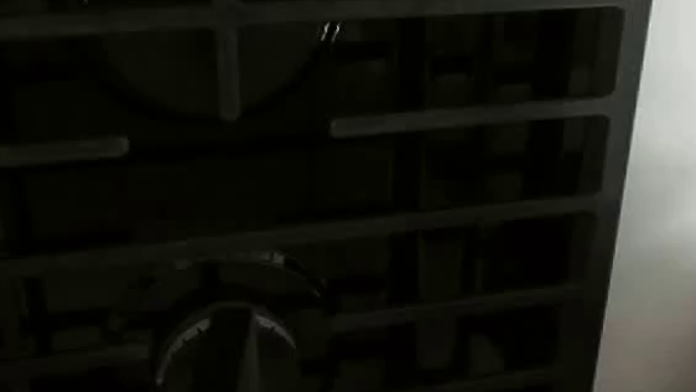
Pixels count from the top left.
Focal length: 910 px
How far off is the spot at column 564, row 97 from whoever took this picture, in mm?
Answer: 445 mm.
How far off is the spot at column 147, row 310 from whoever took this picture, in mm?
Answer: 467 mm.
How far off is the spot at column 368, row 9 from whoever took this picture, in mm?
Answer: 389 mm.
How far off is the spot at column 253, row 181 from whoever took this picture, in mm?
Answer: 453 mm.
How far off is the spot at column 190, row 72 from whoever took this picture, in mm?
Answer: 404 mm.
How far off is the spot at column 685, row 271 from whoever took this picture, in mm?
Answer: 539 mm.
